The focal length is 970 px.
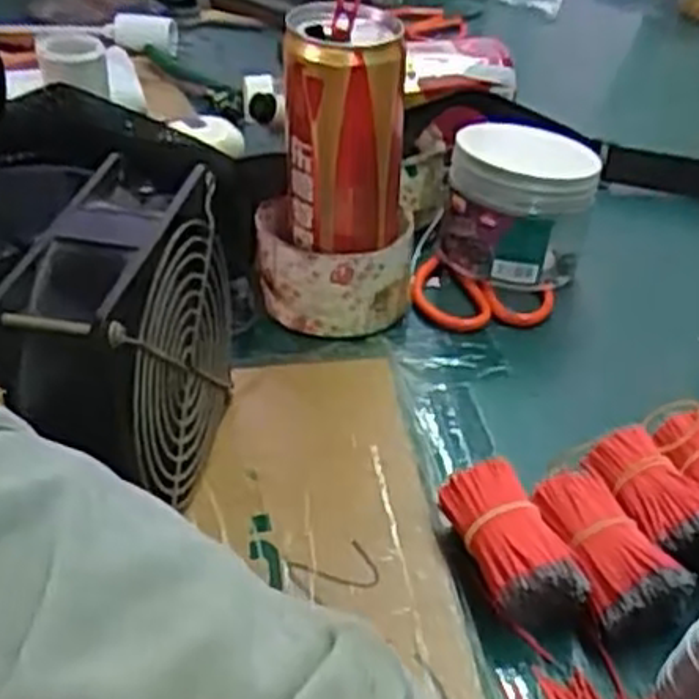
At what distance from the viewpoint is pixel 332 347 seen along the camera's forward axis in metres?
0.522

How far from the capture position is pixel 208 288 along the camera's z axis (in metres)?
0.411

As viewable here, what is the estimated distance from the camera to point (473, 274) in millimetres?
560

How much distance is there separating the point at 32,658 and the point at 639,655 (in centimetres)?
22.6

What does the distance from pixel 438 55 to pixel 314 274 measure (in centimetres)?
26.9

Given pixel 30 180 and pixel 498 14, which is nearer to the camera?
pixel 30 180

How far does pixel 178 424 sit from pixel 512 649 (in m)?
0.157

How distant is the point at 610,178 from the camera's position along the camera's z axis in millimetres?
683

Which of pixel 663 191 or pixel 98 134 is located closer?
pixel 98 134

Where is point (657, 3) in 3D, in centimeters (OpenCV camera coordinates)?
(33.1, -36.4, 105.2)

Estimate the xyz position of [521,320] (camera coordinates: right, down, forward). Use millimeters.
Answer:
(98, -16, 542)

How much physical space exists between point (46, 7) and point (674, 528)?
705 mm

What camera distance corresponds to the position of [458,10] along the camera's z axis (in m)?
1.018

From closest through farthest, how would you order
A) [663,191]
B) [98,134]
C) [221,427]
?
[221,427] < [98,134] < [663,191]

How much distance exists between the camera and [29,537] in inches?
9.25

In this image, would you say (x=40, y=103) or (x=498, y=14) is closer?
(x=40, y=103)

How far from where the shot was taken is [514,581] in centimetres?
35.0

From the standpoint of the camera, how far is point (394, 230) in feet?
1.710

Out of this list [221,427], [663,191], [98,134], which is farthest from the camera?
[663,191]

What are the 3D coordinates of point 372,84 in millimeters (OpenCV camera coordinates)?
(13, -124, 485)

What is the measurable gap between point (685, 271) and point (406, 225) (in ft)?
0.837

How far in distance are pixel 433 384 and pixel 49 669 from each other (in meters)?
0.306

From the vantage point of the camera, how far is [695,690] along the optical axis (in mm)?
321
